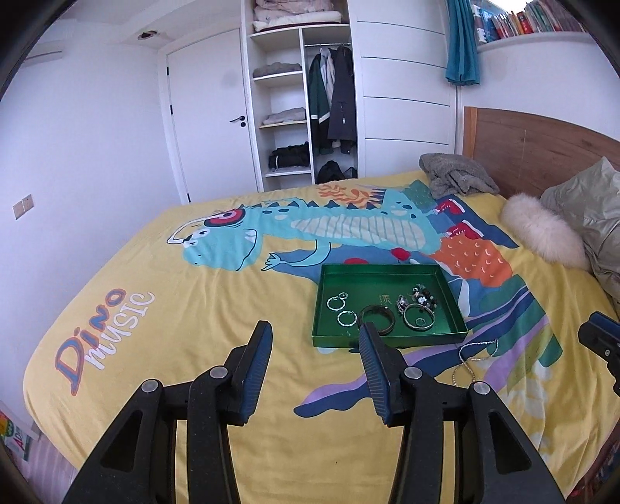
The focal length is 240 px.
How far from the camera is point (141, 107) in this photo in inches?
56.23

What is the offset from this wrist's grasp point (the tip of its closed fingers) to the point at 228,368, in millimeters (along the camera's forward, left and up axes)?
(-52, 32, -4)

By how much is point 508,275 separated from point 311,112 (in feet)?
5.030

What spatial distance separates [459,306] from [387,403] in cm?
48.4

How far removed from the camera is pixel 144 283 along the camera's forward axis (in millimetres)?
614

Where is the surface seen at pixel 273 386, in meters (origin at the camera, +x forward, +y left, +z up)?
(0.365, 0.071, -0.208)

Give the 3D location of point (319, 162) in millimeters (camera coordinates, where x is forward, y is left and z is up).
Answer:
(1777, -37, 808)

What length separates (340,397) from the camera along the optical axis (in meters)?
0.338

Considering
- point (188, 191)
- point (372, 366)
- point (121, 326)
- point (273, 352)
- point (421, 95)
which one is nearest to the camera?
point (372, 366)

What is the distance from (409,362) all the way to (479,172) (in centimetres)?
86.9

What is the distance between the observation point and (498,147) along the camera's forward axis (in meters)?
0.846

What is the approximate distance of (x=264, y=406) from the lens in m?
0.334

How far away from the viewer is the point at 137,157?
1562mm

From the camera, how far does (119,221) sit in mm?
1453

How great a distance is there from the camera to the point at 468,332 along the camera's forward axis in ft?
1.312

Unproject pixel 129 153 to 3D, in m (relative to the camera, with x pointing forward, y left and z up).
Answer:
(1.450, 1.632, 0.973)

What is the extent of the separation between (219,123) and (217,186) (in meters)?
0.667

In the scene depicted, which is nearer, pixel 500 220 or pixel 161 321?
pixel 161 321

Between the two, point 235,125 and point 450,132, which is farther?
point 235,125

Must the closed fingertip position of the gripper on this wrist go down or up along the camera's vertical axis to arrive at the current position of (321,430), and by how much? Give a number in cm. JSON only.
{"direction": "down", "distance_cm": 21.6}

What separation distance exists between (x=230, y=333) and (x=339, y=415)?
27.0 cm

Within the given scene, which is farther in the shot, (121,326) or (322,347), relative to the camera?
(121,326)

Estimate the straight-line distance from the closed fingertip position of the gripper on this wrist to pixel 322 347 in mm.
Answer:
316

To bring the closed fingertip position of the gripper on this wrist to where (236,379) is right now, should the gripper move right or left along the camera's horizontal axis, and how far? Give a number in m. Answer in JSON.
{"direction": "left", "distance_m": 0.027}

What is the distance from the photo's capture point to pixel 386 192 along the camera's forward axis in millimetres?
1069

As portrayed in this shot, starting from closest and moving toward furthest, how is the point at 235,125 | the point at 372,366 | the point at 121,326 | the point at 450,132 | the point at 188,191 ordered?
the point at 372,366, the point at 121,326, the point at 450,132, the point at 235,125, the point at 188,191

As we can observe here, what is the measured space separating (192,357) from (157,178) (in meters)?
2.244
